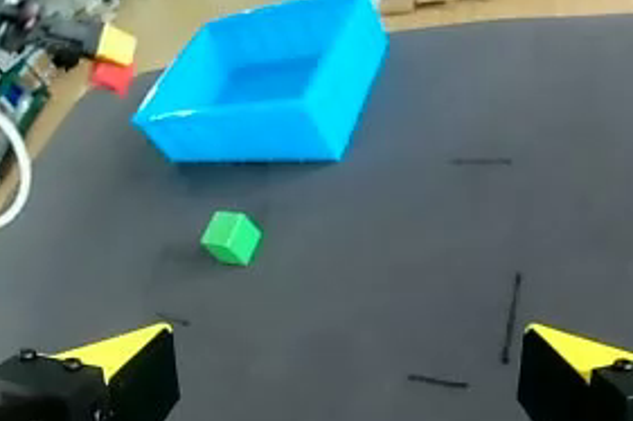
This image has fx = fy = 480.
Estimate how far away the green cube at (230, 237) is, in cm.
39.1
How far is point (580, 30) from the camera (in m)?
0.40
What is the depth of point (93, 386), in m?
0.07
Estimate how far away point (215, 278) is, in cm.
37.2
